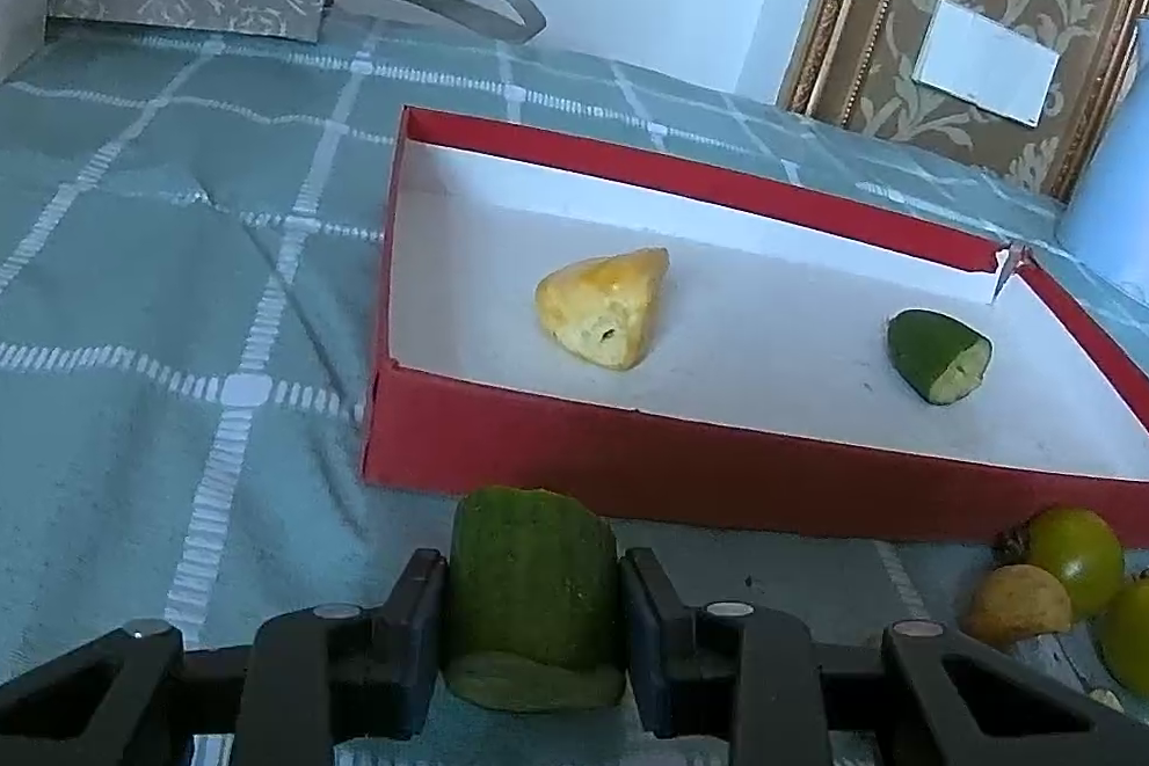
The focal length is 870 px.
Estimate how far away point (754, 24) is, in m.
0.805
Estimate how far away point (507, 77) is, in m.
0.533
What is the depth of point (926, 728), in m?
0.072
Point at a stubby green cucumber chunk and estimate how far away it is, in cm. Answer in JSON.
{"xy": [533, 598], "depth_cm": 13.1}
